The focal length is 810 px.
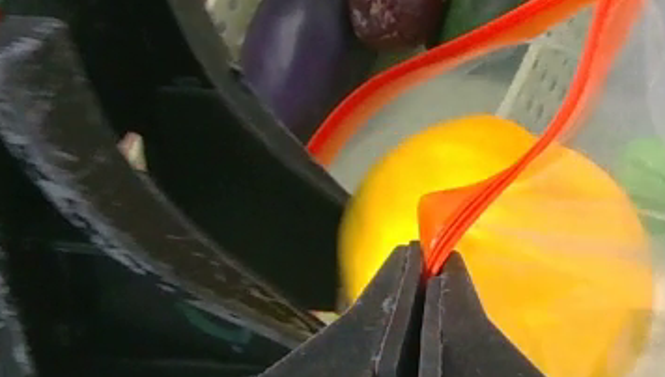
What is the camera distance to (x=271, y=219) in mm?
215

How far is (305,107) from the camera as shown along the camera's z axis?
0.463 meters

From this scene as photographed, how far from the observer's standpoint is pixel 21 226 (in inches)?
6.03

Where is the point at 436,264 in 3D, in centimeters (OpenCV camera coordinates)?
(1.7, 1.2, 13.0)

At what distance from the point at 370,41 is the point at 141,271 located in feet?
0.992

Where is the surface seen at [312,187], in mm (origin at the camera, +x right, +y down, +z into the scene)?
(-4, 0, 208)

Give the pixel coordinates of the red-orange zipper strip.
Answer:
(570,112)

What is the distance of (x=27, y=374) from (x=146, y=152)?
0.215 ft

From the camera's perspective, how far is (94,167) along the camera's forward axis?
148mm

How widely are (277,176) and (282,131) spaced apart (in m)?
0.012

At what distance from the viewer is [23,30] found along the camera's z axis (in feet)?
0.475

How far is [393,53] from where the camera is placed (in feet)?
1.533

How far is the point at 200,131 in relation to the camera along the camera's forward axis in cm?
20.5

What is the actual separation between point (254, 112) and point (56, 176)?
2.88 inches

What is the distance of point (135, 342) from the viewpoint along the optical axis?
17.5 cm
